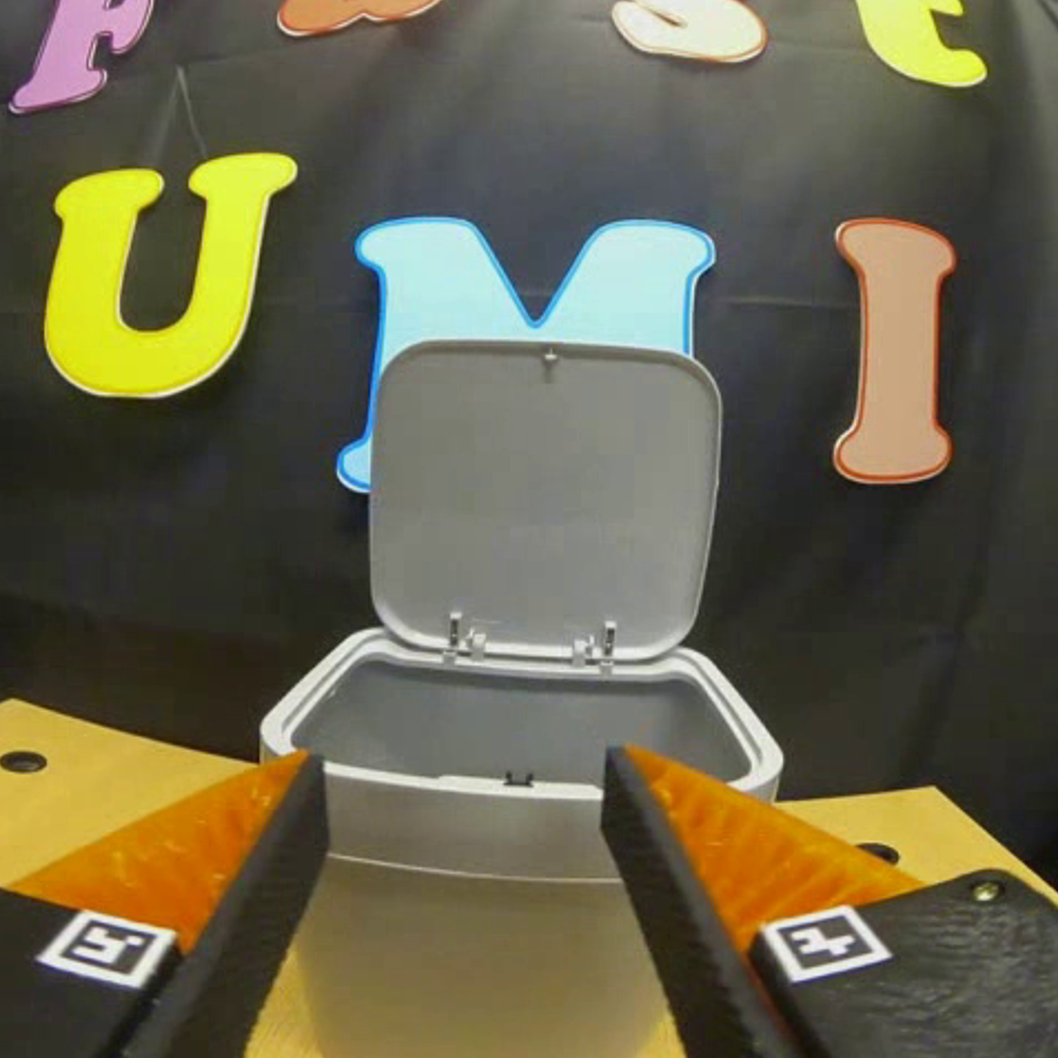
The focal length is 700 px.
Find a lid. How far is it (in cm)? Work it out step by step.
Pixel: (540, 440)
Endpoints: (372, 492), (713, 507)
Apparent span = √((713 - 372)² + (507 - 492)²) = 341 px
Real span ≈ 19.2 cm
Distance from the camera = focal length · real span / apparent span = 700 · 19.2 / 341 = 39.4 cm
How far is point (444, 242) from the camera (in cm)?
62.5
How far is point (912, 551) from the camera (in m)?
0.622
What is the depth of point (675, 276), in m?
0.602
